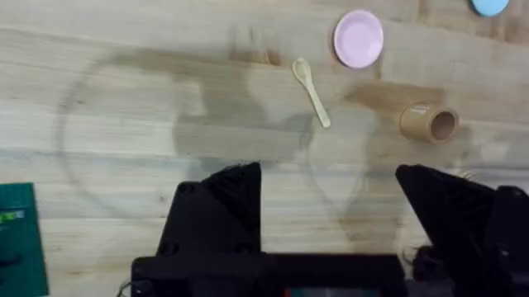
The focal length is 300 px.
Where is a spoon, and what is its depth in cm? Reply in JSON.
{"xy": [300, 65], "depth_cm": 42.9}
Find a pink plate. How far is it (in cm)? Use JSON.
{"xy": [359, 33], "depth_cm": 43.6}
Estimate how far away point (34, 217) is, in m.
0.380
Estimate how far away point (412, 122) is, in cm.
46.4
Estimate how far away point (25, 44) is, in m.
0.342
